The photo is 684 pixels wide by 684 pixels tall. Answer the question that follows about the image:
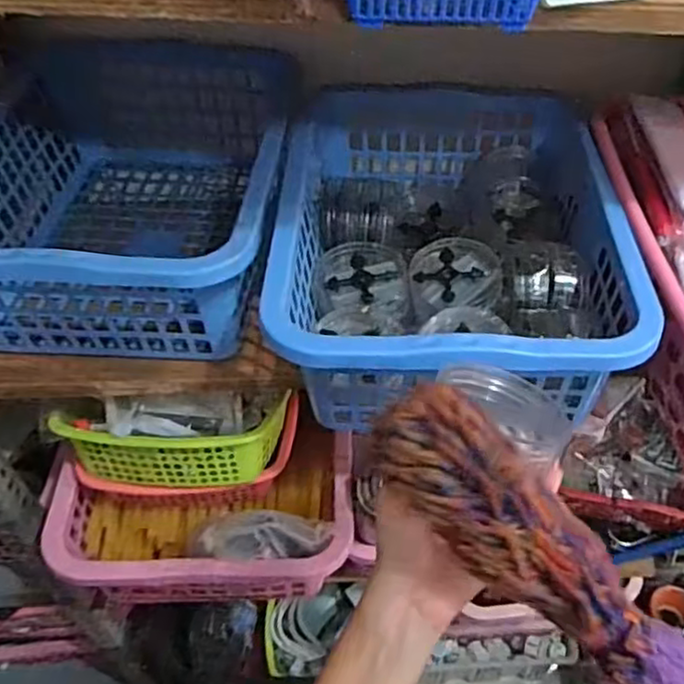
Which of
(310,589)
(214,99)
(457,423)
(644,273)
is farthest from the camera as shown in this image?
(214,99)

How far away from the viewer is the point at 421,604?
15.90 inches

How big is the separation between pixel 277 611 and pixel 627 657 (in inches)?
35.37

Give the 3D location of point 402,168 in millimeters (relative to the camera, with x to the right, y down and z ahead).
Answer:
(74, -203, 822)

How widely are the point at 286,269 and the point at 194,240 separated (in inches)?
11.22

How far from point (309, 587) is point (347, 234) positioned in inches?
16.13

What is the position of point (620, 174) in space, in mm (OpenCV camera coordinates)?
(268, -160, 642)

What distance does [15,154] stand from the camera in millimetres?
808

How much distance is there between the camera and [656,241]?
0.579 meters

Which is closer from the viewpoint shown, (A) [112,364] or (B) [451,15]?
(B) [451,15]

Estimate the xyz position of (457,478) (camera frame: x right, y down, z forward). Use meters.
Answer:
(0.060, 0.070, 0.342)

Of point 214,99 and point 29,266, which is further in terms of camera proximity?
point 214,99

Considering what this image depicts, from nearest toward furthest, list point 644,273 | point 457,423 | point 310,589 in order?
point 457,423, point 644,273, point 310,589

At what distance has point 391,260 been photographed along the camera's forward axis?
69.2 centimetres

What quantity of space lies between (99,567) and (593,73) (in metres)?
0.846

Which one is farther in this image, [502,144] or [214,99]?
[214,99]

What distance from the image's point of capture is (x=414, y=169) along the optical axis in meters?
0.823

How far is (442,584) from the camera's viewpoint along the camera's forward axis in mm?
402

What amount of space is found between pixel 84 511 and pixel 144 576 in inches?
6.23

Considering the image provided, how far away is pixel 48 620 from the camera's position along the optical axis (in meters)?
1.052

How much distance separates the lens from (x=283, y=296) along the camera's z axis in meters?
0.558

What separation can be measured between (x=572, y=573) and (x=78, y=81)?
80.6 cm

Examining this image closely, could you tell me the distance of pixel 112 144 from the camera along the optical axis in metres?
0.928
